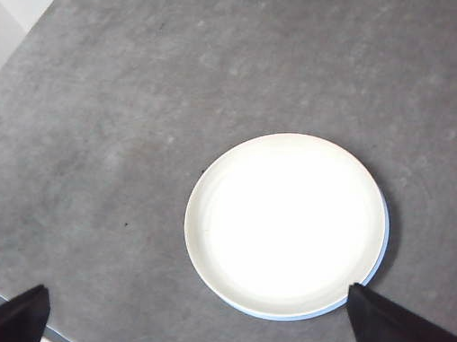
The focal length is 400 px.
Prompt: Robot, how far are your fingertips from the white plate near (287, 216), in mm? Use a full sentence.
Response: From the fingertips, the distance to the white plate near (287, 216) comes to 334 mm.

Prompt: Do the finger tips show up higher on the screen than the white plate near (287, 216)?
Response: No.

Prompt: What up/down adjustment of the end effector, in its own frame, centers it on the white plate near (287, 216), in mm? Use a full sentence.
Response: The up/down offset of the white plate near (287, 216) from the tool axis, in the tool frame, is 105 mm down.

